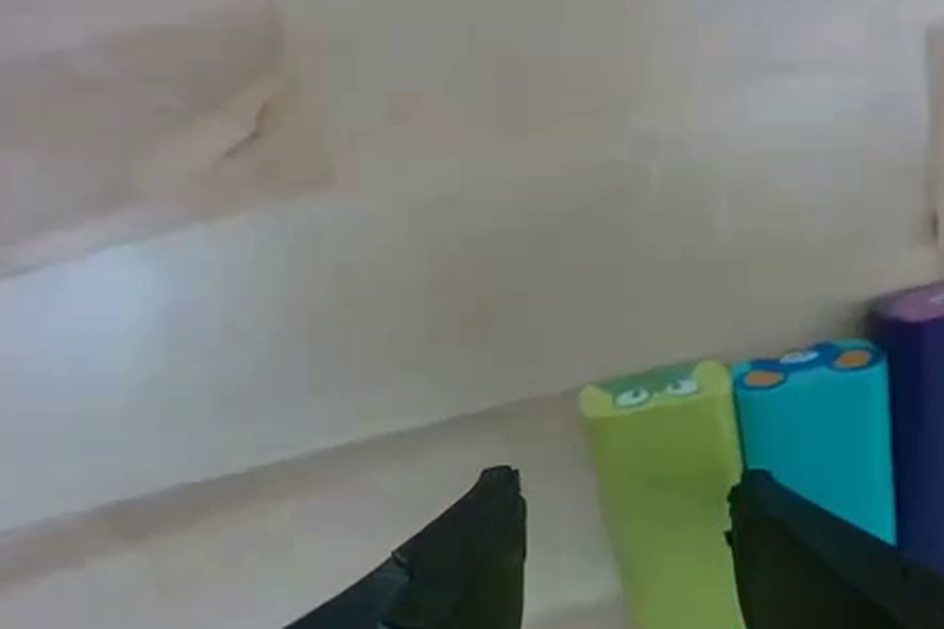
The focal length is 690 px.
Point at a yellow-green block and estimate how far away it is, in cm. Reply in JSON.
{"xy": [672, 545], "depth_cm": 11.7}
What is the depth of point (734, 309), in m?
0.118
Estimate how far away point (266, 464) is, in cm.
12.8
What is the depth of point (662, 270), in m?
0.115
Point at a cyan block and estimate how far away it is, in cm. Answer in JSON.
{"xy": [817, 434], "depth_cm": 11.2}
